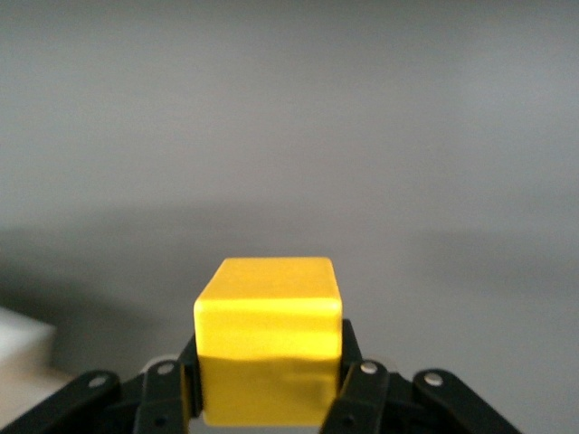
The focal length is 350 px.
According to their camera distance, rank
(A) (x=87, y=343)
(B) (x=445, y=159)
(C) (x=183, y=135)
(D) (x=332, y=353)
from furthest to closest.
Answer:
1. (A) (x=87, y=343)
2. (C) (x=183, y=135)
3. (B) (x=445, y=159)
4. (D) (x=332, y=353)

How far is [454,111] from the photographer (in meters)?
0.34

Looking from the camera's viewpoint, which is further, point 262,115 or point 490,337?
point 490,337

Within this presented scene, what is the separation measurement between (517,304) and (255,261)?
355 mm

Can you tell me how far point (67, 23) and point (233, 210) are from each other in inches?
10.64

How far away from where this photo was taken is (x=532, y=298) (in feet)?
1.25

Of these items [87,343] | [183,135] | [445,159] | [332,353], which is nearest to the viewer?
[332,353]

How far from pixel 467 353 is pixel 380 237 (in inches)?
6.99

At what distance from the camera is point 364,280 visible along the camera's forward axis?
0.41 m

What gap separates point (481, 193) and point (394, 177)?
90 mm

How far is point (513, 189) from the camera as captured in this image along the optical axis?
13.96 inches

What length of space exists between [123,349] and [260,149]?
0.34 m

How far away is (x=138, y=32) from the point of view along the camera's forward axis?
36.9 cm

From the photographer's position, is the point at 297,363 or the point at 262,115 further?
the point at 262,115

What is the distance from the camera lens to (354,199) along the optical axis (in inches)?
15.07

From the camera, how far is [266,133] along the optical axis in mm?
378

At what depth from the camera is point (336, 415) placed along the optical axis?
0.09m

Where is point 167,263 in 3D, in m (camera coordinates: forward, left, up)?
(0.438, 0.155, -0.057)

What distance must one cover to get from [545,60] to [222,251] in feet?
1.26

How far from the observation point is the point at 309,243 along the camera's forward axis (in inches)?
15.90

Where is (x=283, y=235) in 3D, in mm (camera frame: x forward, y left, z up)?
(406, 10, -20)

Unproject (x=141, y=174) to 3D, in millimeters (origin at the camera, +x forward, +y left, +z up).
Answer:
(411, 177, 52)

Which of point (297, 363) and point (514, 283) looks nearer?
point (297, 363)
